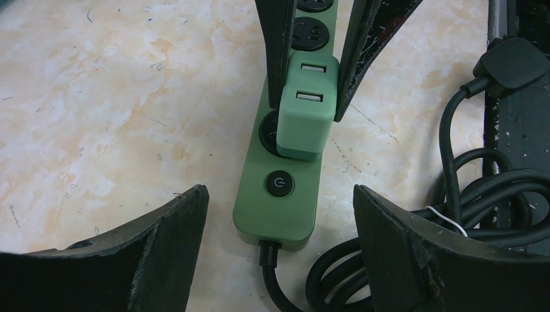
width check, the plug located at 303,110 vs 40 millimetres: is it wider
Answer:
no
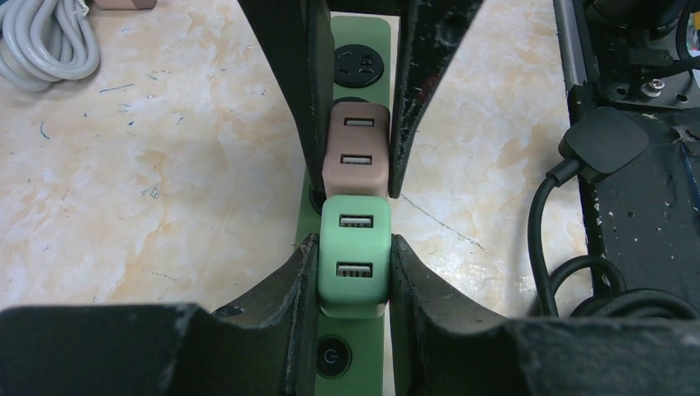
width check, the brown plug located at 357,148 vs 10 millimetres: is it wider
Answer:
yes
